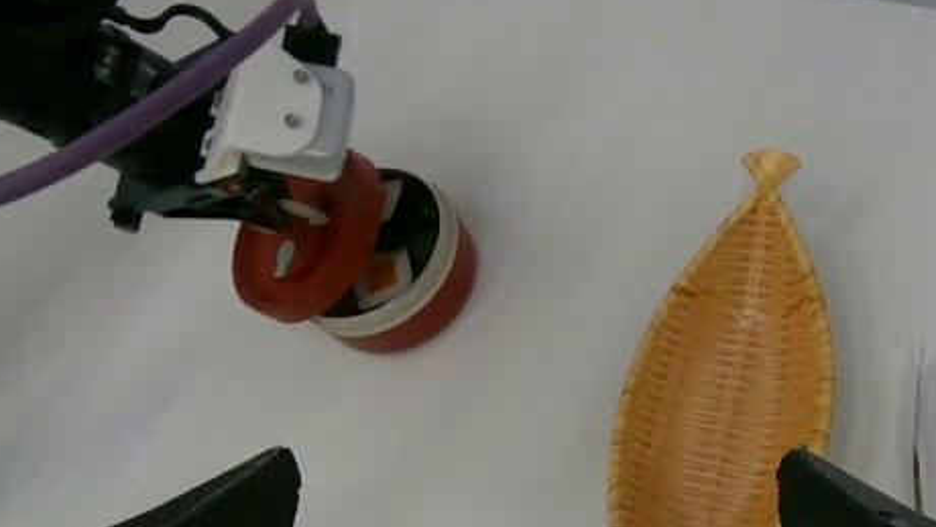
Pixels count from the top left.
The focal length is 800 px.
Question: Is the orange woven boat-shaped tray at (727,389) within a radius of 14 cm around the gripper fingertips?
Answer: No.

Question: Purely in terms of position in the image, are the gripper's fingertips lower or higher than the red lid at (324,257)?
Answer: Lower.

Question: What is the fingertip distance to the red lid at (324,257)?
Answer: 34.5 cm.

